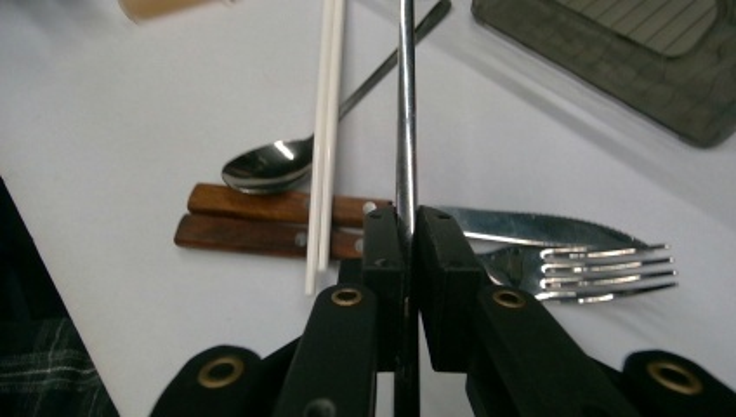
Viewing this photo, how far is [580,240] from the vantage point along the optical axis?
0.158 metres

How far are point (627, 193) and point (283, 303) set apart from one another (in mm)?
161

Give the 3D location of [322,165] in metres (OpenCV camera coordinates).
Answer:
(-0.021, -0.020, 0.174)

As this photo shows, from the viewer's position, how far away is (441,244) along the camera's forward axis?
0.080 m

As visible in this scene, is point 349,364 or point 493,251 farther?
point 493,251

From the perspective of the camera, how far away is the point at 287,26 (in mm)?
251

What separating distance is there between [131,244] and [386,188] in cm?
12.6

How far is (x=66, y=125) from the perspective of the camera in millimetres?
228

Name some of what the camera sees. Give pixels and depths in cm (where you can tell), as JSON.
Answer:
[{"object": "metal spoon", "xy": [266, 164], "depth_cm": 17.3}, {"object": "thin metal chopstick", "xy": [405, 105]}, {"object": "wood-handled knife", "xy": [269, 204], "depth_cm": 17.3}]

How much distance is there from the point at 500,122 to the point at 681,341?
0.119m

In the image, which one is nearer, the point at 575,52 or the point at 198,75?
the point at 575,52

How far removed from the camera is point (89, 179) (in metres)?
0.204

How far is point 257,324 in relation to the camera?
0.508 feet

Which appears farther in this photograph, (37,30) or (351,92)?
(37,30)

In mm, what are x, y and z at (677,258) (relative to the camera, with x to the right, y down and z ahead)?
(129, 21, 156)

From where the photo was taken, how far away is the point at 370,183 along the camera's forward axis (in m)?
0.184

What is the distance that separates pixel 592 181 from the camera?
0.175 meters

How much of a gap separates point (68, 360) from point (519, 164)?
0.219 m
